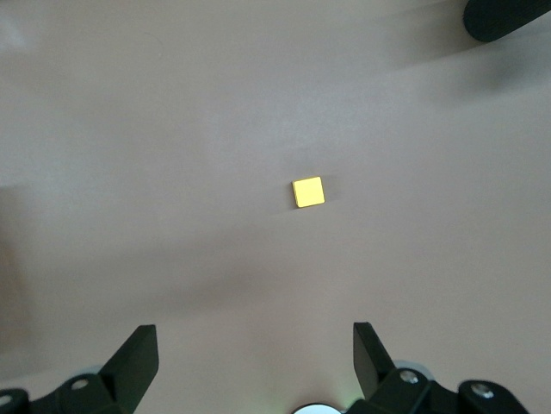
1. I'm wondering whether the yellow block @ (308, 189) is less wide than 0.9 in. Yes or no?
No
